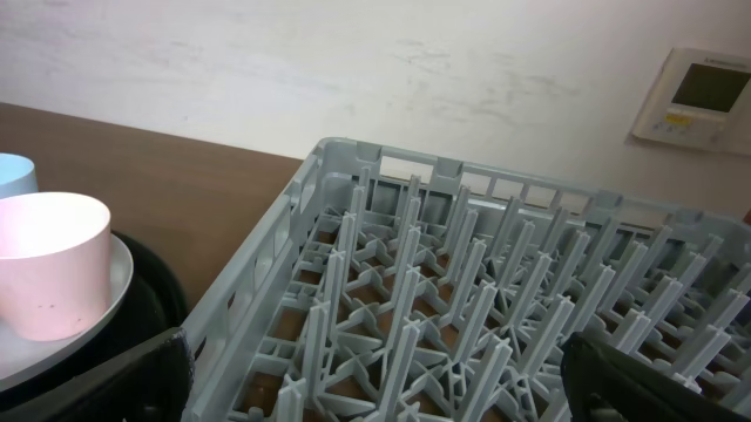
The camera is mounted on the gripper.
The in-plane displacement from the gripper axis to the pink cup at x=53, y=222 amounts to 232 millimetres to the left and 50 millimetres down.
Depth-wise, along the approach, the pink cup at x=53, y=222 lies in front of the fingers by 171 millimetres.
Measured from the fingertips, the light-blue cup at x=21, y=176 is 327 millimetres away.
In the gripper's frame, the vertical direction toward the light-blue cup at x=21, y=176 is down.
